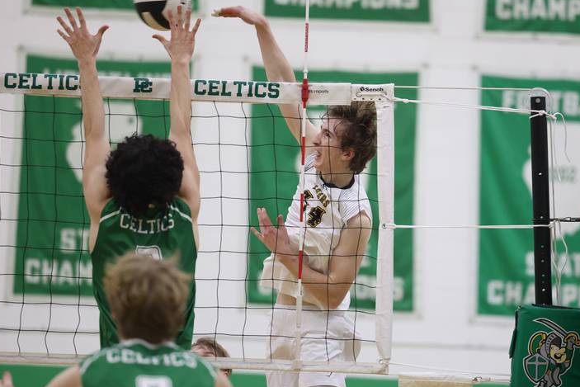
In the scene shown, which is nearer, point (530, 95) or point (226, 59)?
point (530, 95)

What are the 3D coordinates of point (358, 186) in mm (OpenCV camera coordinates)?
(367, -35, 9194)

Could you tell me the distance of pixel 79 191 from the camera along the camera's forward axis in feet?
51.2

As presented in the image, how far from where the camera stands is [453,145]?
15937mm

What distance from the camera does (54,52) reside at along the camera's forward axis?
51.9 ft

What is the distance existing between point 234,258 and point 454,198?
2.12 meters

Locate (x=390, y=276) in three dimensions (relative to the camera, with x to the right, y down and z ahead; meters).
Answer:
(0.50, 0.41, 8.48)

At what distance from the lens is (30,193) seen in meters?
15.2

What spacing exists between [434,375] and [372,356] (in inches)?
256

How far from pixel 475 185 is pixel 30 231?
13.4 feet

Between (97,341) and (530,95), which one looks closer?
(530,95)

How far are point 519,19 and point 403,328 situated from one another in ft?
10.2

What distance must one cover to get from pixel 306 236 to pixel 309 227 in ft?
0.19

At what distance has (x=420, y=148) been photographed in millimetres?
15869

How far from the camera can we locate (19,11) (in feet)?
53.0

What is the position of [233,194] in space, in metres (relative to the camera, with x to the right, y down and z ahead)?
(-0.52, 0.01, 15.67)

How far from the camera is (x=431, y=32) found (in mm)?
16082

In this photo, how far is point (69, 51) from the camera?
15.9m

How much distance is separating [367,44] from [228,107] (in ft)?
4.80

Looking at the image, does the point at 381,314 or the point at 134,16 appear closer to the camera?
the point at 381,314

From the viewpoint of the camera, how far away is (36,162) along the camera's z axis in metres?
15.6
